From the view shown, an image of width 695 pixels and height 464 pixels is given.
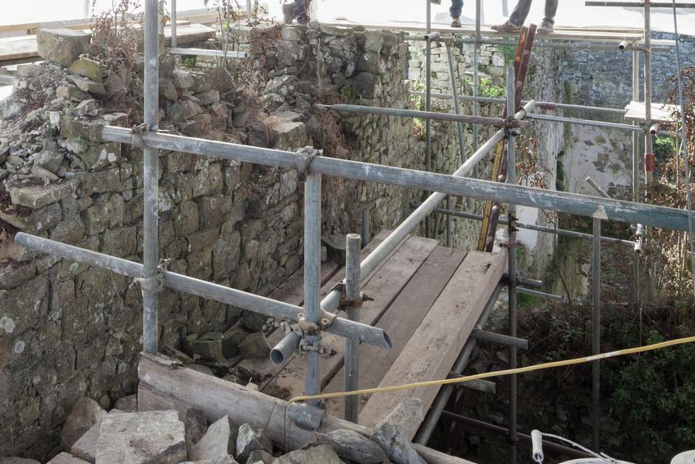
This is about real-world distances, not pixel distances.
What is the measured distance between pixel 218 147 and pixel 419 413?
112cm

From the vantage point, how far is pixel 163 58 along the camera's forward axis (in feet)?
16.5

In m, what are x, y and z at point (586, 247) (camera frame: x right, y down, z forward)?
(2.69, 0.18, 10.54)

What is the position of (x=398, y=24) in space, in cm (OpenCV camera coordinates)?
(52, -229, 982)

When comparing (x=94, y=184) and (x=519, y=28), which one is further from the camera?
(x=519, y=28)

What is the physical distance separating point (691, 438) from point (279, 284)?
3590mm

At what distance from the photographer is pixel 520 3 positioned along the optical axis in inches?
334

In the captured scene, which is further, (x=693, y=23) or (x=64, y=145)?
(x=693, y=23)

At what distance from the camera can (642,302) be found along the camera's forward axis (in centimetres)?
819

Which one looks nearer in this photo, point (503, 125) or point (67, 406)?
point (67, 406)

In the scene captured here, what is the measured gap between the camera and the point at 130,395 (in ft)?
15.5

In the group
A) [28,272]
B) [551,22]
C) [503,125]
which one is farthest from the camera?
[551,22]

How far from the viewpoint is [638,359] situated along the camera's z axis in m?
7.85

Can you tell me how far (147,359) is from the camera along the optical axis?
3.08m

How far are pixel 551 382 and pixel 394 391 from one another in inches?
170

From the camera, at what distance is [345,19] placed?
10602 millimetres

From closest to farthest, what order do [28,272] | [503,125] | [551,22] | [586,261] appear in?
[28,272]
[503,125]
[551,22]
[586,261]

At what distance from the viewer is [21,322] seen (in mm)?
3855

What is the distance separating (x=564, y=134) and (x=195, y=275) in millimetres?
7367

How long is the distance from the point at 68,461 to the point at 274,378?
1777mm

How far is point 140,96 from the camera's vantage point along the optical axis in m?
4.73

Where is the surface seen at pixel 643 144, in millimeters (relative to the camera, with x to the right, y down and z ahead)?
(2917, -874, 9314)

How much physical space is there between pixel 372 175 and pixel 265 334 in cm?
285
